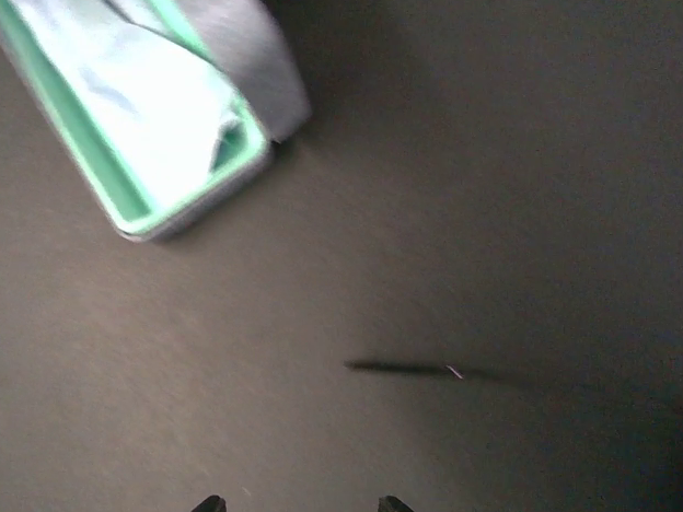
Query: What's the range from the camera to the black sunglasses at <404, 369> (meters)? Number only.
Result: 0.179
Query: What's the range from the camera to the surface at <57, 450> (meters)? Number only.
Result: 0.182
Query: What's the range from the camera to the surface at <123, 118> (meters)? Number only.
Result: 0.183
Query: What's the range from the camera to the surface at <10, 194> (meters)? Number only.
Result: 0.193
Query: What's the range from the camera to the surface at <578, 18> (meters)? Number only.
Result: 0.187
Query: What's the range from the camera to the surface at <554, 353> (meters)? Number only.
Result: 0.177
